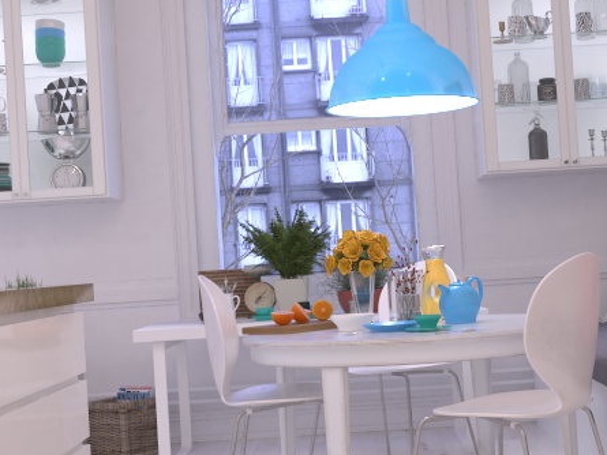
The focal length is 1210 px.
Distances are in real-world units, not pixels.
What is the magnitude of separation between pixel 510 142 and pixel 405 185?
148 inches

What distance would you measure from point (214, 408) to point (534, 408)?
310 cm

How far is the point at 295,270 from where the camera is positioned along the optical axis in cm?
559

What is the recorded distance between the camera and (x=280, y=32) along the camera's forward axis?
20.8 ft

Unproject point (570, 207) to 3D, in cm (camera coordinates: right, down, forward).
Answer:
(136, -10, 611)

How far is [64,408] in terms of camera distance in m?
2.71

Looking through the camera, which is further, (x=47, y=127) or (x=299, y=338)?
(x=47, y=127)

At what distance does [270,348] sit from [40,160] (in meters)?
2.53

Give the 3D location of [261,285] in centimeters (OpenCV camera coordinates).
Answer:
(-20, 27, 572)

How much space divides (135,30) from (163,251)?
3.73 ft

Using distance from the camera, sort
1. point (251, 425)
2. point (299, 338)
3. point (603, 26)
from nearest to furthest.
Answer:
point (299, 338)
point (603, 26)
point (251, 425)

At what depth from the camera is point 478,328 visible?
12.0 feet

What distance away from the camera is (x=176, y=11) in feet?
20.4

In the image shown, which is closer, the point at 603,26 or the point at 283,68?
the point at 603,26

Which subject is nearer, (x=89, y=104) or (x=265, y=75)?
(x=89, y=104)

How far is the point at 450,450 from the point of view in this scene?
5.30 m

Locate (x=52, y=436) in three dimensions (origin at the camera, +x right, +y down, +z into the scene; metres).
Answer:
(-0.53, 0.44, 2.59)

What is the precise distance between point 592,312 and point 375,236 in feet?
3.78

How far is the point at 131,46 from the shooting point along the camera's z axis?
6231 mm

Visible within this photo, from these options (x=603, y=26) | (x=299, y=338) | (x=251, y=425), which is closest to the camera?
(x=299, y=338)

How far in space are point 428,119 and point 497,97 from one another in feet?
1.74

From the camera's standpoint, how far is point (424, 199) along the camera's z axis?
20.3 ft

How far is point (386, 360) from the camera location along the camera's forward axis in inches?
137
